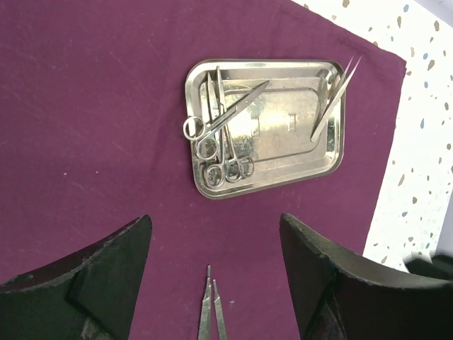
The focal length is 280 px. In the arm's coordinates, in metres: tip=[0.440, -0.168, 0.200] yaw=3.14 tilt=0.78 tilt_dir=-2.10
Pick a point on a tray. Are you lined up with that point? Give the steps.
Tray: pixel (271, 132)
Spot straight below the gripper: (149, 166)
Gap right in the image ≈ 0.164 m
Gap up in the image ≈ 0.035 m
Image right, in the arm's axes = (cos(yaw), sin(yaw)) = (cos(3.14), sin(3.14)) = (-1.000, 0.002)
Image up, in the arm's axes = (-sin(yaw), cos(yaw)) = (-0.002, -1.000)
Move = gap right × image right + gap up × image up = 0.164 × (-1.000, 0.002) + 0.035 × (-0.002, -1.000) = (-0.164, -0.035) m
Goal = tip + move = (0.440, -0.168) + (-0.164, -0.035) = (0.276, -0.203) m
Distance to move = √((-0.164)² + (-0.035)²) = 0.168 m
Lined up (within 0.02 m)? 0.168 ≥ 0.02, so no
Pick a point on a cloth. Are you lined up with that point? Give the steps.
Cloth: pixel (95, 156)
Spot straight below the gripper: (149, 166)
Gap right in the image ≈ -0.054 m
Gap up in the image ≈ 0.015 m
Image right, in the arm's axes = (cos(yaw), sin(yaw)) = (cos(3.14), sin(3.14)) = (-1.000, 0.002)
Image up, in the arm's axes = (-sin(yaw), cos(yaw)) = (-0.002, -1.000)
Move = gap right × image right + gap up × image up = -0.054 × (-1.000, 0.002) + 0.015 × (-0.002, -1.000) = (0.054, -0.015) m
Goal = tip + move = (0.440, -0.168) + (0.054, -0.015) = (0.494, -0.183) m
Distance to move = √(0.054² + (-0.015)²) = 0.056 m
Lined up (within 0.02 m)? 0.056 ≥ 0.02, so no
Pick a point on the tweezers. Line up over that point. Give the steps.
Tweezers: pixel (205, 318)
Spot straight below the gripper: (149, 166)
Gap right in the image ≈ 0.065 m
Gap up in the image ≈ -0.219 m
Image right, in the arm's axes = (cos(yaw), sin(yaw)) = (cos(3.14), sin(3.14)) = (-1.000, 0.002)
Image up, in the arm's axes = (-sin(yaw), cos(yaw)) = (-0.002, -1.000)
Move = gap right × image right + gap up × image up = 0.065 × (-1.000, 0.002) + (-0.219) × (-0.002, -1.000) = (-0.065, 0.219) m
Goal = tip + move = (0.440, -0.168) + (-0.065, 0.219) = (0.375, 0.051) m
Distance to move = √((-0.065)² + 0.219²) = 0.228 m
Lined up already (within 0.02 m)? 0.228 ≥ 0.02, so no
